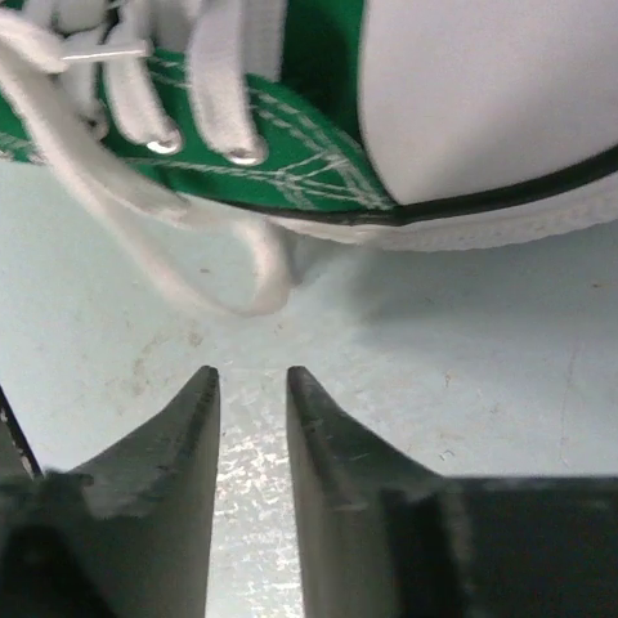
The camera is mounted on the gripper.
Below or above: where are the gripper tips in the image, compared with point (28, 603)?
above
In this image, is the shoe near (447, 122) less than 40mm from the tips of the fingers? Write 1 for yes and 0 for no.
0
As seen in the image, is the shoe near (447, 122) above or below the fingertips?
above
